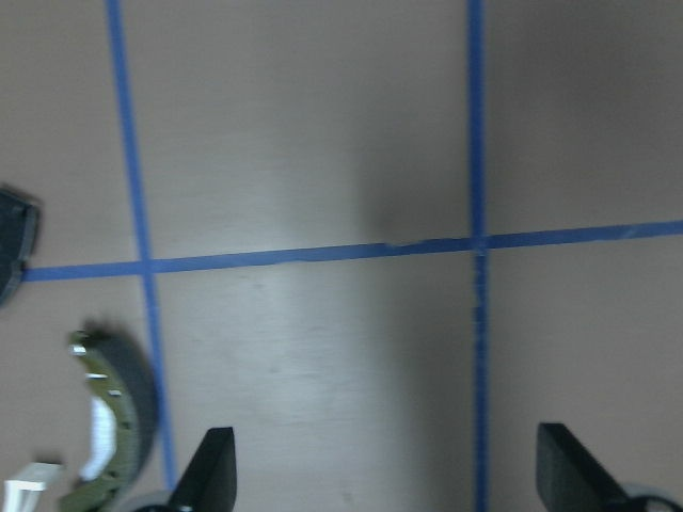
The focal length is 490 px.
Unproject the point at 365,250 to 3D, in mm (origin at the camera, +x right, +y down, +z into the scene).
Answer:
(15, -6, 354)

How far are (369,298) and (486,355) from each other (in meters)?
0.10

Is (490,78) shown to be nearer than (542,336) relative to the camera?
Yes

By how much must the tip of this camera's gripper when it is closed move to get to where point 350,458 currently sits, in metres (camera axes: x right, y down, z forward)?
(-0.008, 0.097, 0.223)

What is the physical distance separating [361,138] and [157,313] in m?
0.20

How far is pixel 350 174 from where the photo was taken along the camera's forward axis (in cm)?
34.6

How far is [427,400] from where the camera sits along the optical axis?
1.222 ft

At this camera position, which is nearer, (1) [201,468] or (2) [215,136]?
(1) [201,468]

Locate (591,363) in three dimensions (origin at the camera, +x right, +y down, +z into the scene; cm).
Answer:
(18.2, 7.7, 36.3)

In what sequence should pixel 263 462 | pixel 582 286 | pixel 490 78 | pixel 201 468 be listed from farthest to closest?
pixel 263 462, pixel 582 286, pixel 490 78, pixel 201 468

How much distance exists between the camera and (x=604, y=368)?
1.192 feet

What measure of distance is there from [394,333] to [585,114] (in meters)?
0.20

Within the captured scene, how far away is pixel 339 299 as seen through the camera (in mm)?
361

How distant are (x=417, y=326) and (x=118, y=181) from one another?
23.9cm

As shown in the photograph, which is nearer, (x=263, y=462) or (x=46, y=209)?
(x=46, y=209)

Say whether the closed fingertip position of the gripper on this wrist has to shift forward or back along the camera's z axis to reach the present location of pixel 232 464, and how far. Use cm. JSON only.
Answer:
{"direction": "back", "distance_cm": 1.8}

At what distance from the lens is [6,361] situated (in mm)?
379

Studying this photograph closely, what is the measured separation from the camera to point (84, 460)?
1.283 ft

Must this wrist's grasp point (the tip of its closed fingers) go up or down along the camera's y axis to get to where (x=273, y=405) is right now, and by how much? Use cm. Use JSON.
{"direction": "down", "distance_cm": 5.5}

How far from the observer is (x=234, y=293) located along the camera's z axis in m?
0.36

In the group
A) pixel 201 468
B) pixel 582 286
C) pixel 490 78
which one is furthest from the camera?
pixel 582 286

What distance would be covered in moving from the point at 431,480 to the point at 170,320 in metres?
0.23

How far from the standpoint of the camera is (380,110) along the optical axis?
337 mm

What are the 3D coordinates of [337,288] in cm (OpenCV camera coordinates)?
(-0.5, 2.2, 36.0)

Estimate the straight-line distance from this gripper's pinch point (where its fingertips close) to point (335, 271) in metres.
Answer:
0.20

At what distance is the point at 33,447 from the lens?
391 mm

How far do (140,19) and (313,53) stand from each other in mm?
119
